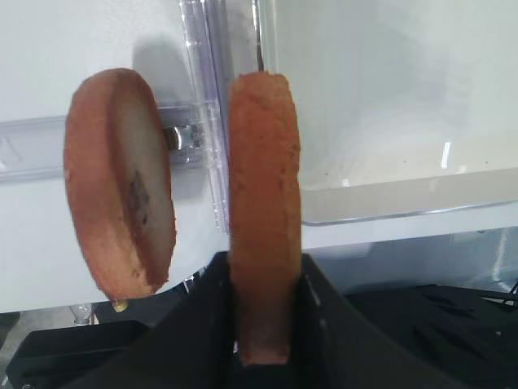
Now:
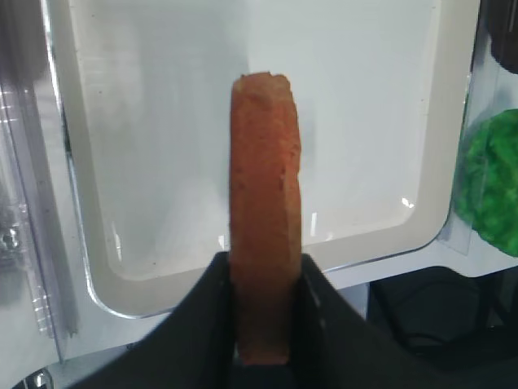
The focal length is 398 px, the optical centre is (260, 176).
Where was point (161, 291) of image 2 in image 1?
[333, 203]
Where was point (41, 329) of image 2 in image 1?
[218, 226]
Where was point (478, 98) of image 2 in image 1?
out of view
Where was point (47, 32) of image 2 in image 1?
out of view
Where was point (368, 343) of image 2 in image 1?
on the gripper
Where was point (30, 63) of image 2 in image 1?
out of view
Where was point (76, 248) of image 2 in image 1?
hidden
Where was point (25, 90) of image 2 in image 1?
out of view
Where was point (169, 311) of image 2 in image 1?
[343, 223]
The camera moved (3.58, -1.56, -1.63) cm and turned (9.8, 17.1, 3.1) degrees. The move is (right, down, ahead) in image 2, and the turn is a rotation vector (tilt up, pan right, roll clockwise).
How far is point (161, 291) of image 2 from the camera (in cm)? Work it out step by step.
Same point in image 1: (333, 203)
Lens distortion: small
Without the rotation = (333, 203) rotated by (-9.8, -17.1, -3.1) degrees = (217, 272)
Parallax in x = 217 - 161 = 56 px
Pixels from centre = 217 - 260 = -43 px
Depth = (focal length * move right - pixels from centre * move ahead) / parallax = (398 * 3.58 - (-43) * (-1.63)) / 56 = (1424.84 - 70.09) / 56 = 1354.75 / 56 = 24.2 cm
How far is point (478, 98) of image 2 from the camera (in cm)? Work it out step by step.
Same point in image 1: out of view, so can't triangulate
Depth: about 29.5 cm
